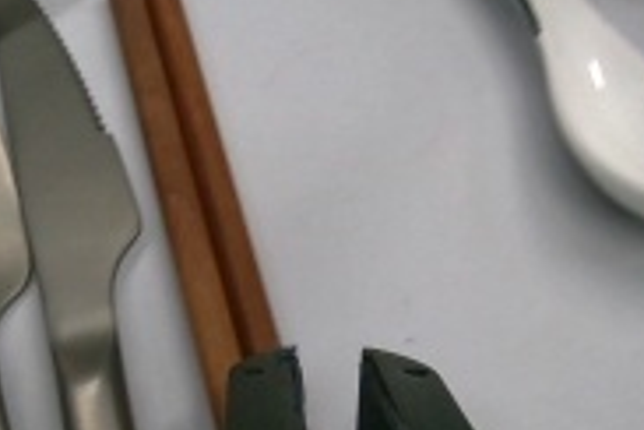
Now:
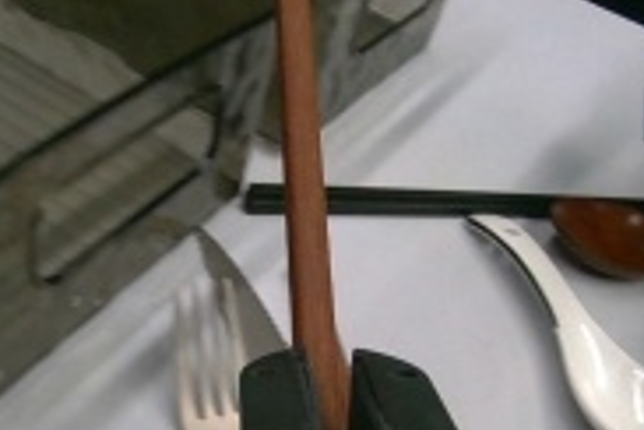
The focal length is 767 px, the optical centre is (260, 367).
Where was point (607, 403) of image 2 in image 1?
[617, 140]
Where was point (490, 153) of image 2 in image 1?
out of view
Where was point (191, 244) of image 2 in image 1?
out of view
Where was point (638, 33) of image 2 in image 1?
out of view
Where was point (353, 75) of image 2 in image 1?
out of view
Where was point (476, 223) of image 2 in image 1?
out of view
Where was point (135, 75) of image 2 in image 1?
out of view
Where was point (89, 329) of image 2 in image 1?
out of view
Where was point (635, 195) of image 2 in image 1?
out of view
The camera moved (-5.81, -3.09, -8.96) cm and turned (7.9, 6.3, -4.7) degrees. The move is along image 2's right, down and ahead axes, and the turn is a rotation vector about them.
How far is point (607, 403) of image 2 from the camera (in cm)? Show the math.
Same point in image 1: (617, 140)
Lens distortion: small
With the camera's turn undone = (617, 140) rotated by (-7.9, -6.3, 4.7) degrees = (523, 283)
Disparity in y = 283 - 403 = -120 px
Pixels from centre = 283 - 367 = -84 px
Depth = (focal length × move down - pixels from centre × move ahead) / disparity = (767 × (-3.09) - (-84) × (-8.96)) / (-120) = (-2370.03 - 752.64) / (-120) = -3122.67 / (-120) = 26.0 cm
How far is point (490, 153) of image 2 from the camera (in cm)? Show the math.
Same point in image 1: out of view, so can't triangulate
Depth ≈ 34.6 cm
